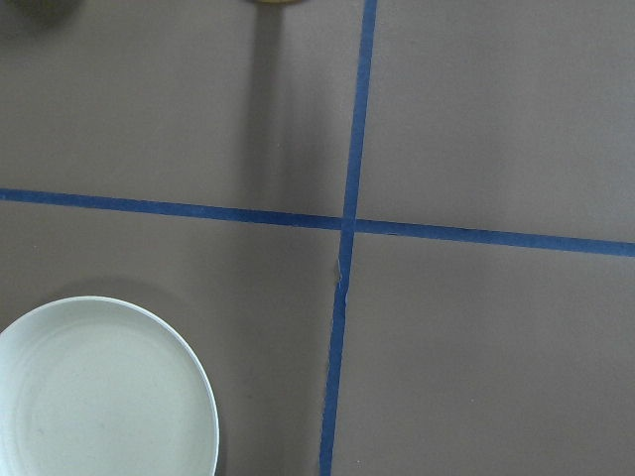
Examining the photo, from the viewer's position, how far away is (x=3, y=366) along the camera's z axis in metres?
0.35

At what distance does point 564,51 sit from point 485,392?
0.871ft

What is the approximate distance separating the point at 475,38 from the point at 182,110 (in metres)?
0.24

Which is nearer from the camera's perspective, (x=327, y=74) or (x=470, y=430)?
(x=470, y=430)

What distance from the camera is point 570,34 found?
0.35 meters

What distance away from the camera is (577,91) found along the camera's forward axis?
347mm

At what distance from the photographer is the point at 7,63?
39.2cm

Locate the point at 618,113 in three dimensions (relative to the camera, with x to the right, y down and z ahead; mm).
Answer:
(225, -93, 344)

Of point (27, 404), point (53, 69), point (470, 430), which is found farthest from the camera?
point (53, 69)

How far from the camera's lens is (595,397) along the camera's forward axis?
1.089 ft

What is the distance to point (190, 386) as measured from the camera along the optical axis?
354mm

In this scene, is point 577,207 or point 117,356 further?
point 117,356

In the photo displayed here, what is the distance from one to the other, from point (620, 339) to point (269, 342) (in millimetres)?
259

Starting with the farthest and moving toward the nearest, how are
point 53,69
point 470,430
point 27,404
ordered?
point 53,69, point 27,404, point 470,430

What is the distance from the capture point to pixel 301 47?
0.37m

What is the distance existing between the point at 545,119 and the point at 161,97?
0.30 m

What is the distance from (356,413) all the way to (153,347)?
0.543 ft

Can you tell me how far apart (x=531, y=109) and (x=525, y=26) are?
6.6 cm

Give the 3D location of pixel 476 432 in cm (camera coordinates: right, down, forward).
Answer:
(11.6, 14.5, 33.7)

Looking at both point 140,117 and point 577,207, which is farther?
point 140,117

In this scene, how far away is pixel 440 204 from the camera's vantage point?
0.35 m

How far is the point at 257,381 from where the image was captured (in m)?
0.35

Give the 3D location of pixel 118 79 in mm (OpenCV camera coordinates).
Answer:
(-167, -131, 382)
